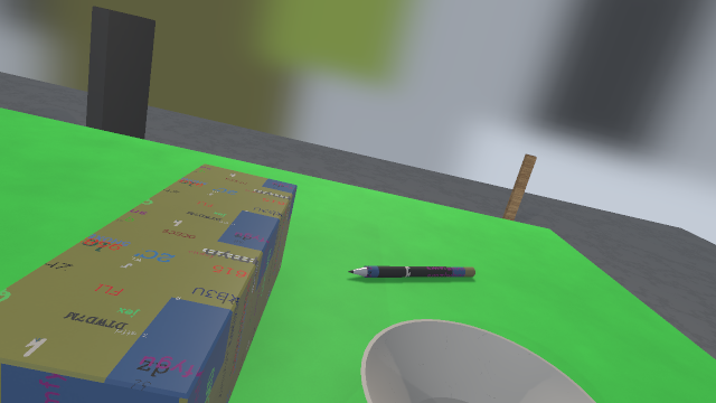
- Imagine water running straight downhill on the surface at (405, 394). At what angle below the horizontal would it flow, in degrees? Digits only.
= 45
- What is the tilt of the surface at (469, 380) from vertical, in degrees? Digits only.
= 45
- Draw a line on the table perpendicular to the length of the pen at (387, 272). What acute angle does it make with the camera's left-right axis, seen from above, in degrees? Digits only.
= 61
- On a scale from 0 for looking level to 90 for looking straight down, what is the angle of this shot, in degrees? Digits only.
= 17
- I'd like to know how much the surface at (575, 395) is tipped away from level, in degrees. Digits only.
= 55
